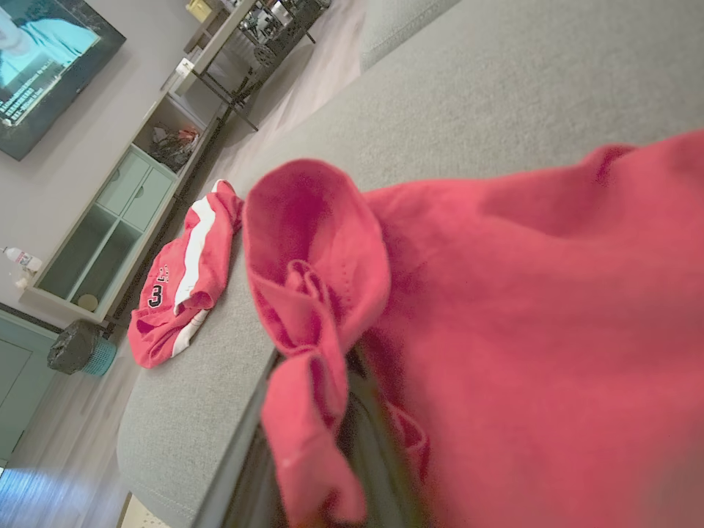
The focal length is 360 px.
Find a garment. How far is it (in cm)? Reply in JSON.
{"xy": [185, 284], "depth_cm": 36.0}
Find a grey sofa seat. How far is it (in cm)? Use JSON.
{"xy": [527, 79], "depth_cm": 18.8}
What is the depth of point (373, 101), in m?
0.315
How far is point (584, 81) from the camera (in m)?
0.161
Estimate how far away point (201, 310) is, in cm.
35.2
